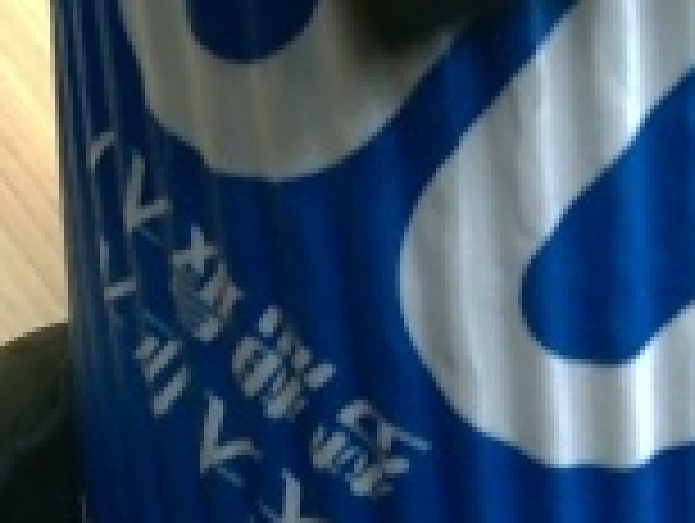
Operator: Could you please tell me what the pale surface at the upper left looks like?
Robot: It is a light tan surface that looks like wood grain.
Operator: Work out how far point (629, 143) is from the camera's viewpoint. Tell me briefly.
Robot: About 48 millimetres from the camera.
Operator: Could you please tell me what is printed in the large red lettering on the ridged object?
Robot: The large lettering on the ridged object is actually white, not red, and only part of it is visible.
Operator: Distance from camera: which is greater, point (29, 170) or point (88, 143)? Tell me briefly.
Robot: The farther one is point (29, 170).
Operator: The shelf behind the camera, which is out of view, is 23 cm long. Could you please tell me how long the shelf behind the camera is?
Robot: The shelf behind the camera is 23 cm long.
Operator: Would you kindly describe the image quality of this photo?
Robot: Blurry and low resolution
